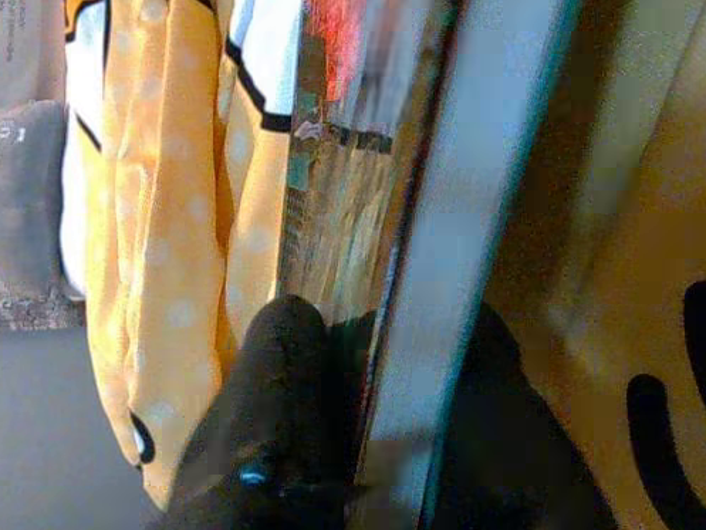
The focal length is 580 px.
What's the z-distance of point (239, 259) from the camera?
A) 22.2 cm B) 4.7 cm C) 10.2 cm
A)
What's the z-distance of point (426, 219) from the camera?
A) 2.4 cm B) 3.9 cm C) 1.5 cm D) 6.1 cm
D)
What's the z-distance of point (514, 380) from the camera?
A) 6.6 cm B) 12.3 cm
A)
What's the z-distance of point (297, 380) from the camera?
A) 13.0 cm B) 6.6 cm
B)
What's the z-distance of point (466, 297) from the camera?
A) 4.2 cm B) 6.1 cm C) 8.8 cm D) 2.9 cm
B)
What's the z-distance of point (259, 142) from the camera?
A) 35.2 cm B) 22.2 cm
B)
